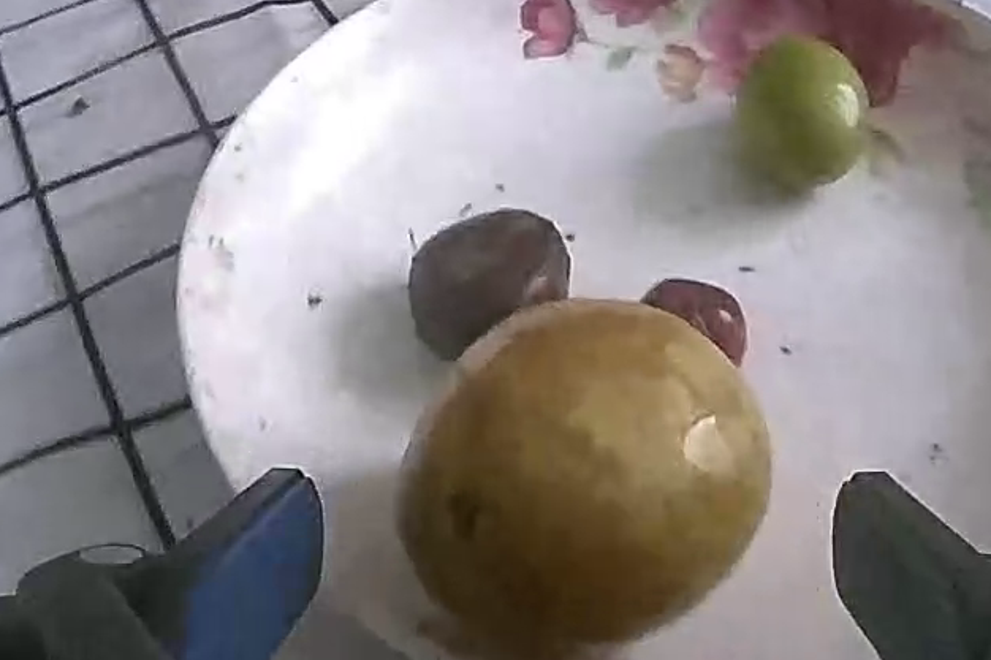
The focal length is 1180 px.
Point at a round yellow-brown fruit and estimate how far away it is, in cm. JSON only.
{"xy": [584, 474], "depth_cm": 15.2}
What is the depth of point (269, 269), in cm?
22.9
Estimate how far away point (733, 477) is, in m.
0.158
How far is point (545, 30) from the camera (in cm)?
28.8
